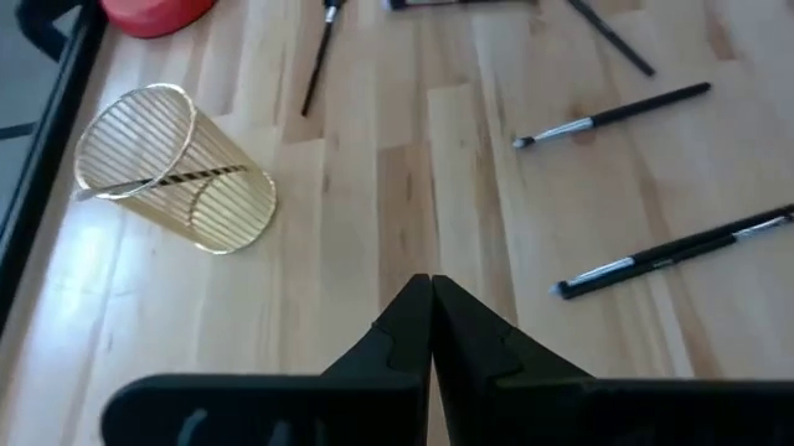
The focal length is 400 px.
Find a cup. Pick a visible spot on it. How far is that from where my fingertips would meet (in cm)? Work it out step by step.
Where the fingertips would meet: pixel (437, 296), depth ~ 11.0 cm
Cup: pixel (175, 185), depth ~ 23.0 cm
Forward = object depth - fingertip depth = 23.0 - 11.0 = 12.0 cm
Right of the fingertips ~ -13.9 cm
Down from the fingertips ~ -4.3 cm
Straight-line distance = sqrt(forward**2 + right**2 + down**2) = sqrt(12.0**2 + (-13.9)**2 + (-4.3)**2) = 18.9 cm
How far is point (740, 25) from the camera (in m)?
0.288
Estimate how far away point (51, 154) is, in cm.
38.4
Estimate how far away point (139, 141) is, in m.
0.268
